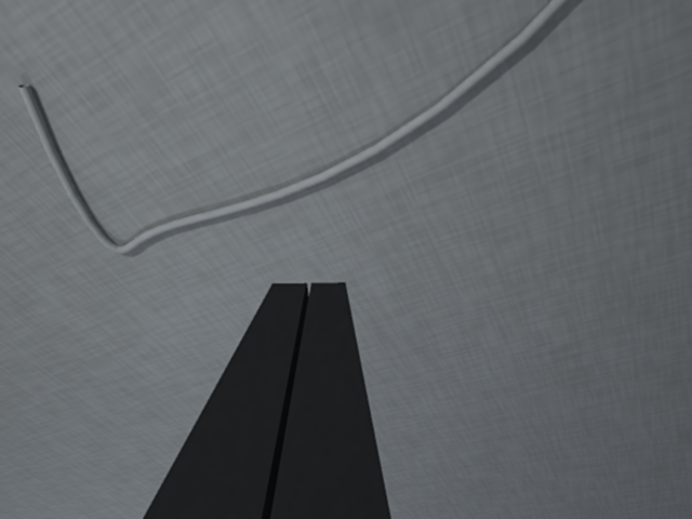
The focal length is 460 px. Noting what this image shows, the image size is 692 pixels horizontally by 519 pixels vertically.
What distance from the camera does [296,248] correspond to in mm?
330

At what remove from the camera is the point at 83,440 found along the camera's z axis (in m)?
0.519

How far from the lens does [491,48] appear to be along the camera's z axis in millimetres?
240

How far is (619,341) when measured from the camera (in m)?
0.372

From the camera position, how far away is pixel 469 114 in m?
0.262

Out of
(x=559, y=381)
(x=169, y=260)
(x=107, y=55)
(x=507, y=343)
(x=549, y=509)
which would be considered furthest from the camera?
(x=549, y=509)

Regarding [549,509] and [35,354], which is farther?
[549,509]

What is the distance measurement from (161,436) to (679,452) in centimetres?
54.4

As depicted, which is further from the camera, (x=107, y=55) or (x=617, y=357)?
(x=617, y=357)

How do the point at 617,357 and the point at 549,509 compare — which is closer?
the point at 617,357

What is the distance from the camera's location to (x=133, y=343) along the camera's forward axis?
0.406 meters

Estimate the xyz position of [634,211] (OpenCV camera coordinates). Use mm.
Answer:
(186, -31, 296)

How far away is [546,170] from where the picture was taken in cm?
28.2

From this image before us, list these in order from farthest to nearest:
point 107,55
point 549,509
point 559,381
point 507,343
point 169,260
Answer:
point 549,509 → point 559,381 → point 507,343 → point 169,260 → point 107,55

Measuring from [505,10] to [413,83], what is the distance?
0.183 feet

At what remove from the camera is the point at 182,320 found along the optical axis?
38.4cm

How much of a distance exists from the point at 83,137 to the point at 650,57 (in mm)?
325

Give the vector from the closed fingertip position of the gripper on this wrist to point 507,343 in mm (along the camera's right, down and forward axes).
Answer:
(140, 61, 292)

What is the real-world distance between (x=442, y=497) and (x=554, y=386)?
0.786ft

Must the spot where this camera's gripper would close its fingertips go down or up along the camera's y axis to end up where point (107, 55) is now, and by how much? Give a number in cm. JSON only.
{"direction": "up", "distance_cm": 12.0}

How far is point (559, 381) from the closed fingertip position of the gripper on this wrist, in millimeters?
388

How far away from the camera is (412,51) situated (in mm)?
243

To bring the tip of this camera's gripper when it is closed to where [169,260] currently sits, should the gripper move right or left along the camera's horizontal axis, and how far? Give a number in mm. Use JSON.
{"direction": "left", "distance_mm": 125}

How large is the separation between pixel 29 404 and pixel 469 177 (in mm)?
492

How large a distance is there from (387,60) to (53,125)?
0.205m

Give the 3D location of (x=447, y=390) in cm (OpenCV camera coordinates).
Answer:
(9.4, 12.2, 42.6)

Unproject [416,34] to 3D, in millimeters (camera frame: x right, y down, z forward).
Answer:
(37, -117, 238)
